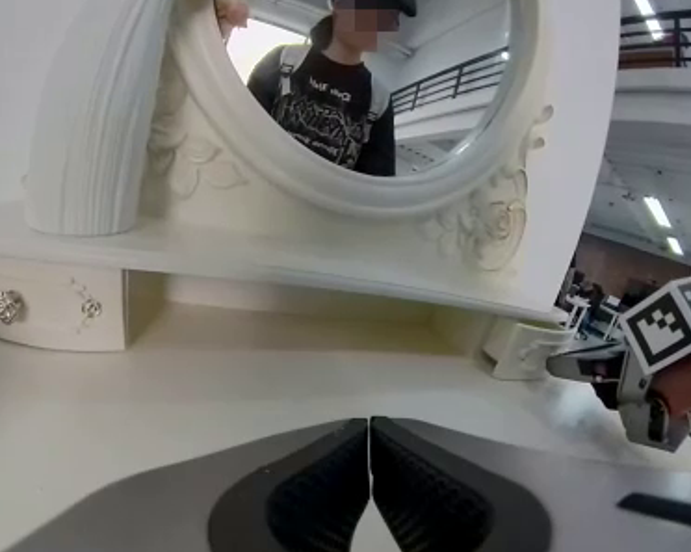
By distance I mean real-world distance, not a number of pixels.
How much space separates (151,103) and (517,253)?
0.538 metres

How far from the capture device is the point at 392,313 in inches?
15.71

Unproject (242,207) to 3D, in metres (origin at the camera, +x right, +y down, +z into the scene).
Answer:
(-0.112, -0.075, 0.294)

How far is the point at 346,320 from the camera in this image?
366 mm

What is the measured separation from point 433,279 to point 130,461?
33.1cm

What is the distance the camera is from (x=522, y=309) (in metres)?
0.306

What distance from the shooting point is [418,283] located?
28.6 centimetres

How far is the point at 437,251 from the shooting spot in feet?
1.296

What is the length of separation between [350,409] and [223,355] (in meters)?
0.118

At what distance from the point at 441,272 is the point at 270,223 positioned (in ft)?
0.825

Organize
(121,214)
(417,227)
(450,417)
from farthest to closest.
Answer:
1. (417,227)
2. (450,417)
3. (121,214)

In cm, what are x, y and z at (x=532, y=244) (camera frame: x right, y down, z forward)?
(34.9, -6.3, 46.1)

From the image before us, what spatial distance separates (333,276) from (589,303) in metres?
6.508

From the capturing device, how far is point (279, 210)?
307 millimetres

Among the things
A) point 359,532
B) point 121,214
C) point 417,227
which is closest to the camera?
point 359,532

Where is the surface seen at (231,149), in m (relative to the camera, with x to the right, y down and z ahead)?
(-0.117, -0.129, 0.267)

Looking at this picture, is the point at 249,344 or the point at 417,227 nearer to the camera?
the point at 249,344

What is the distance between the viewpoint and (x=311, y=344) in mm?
289

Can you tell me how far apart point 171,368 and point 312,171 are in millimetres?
228

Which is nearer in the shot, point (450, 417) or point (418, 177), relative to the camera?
point (450, 417)

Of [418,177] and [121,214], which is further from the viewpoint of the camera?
[418,177]

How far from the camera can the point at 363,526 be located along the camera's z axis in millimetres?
120

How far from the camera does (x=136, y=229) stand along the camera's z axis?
0.207 m
